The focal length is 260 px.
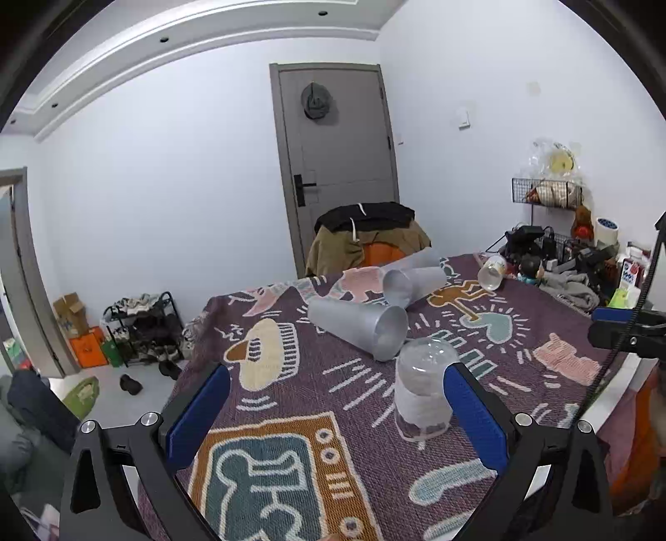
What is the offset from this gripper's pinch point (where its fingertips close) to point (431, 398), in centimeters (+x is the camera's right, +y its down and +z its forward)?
(8.7, 6.4, 7.4)

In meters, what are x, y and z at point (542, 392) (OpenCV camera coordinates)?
(0.276, 0.137, 0.235)

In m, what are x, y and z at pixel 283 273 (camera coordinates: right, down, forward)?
(-0.389, -0.119, 1.891)

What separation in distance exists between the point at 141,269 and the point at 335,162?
5.550ft

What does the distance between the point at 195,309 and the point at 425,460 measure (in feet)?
6.485

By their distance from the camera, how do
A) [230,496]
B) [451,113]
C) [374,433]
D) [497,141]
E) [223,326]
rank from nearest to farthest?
[230,496]
[374,433]
[223,326]
[497,141]
[451,113]

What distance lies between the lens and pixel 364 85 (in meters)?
1.523

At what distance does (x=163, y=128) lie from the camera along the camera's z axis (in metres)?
1.264

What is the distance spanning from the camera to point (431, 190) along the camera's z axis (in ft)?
4.874

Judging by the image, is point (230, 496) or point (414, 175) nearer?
point (230, 496)

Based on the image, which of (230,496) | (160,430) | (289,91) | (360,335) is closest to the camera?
(160,430)

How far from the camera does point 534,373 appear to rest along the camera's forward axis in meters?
0.266

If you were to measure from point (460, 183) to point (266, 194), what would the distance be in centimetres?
126.1

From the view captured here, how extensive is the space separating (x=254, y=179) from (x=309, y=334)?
4.948ft

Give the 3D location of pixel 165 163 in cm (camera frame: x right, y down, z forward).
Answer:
(-120.8, -89.4, 137.2)

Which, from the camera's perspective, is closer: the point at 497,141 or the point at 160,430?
the point at 160,430

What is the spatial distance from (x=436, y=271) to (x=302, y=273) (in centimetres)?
145.4

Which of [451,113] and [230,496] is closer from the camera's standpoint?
[230,496]

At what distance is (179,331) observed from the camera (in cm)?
171.5

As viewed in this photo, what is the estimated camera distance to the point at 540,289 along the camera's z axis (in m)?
0.476

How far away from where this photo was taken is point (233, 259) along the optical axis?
1.755 metres

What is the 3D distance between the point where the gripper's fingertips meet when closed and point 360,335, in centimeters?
24.2

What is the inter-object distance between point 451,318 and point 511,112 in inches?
38.79

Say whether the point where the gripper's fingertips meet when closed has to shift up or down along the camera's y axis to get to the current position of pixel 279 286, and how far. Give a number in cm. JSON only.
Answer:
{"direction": "up", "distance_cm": 4.1}

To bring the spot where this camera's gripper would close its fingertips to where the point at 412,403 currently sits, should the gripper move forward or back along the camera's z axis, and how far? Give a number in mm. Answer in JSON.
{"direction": "forward", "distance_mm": 83}

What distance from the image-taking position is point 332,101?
1.526 meters

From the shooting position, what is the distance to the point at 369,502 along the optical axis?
0.176 meters
